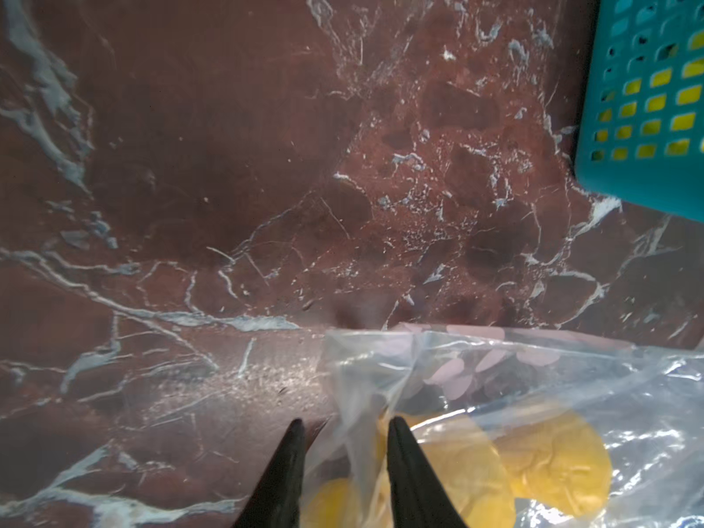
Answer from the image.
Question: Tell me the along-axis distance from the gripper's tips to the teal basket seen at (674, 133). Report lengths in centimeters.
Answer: 9.1 centimeters.

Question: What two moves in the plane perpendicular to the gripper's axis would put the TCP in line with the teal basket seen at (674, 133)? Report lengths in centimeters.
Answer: Right by 15.8 centimeters and up by 7.6 centimeters.

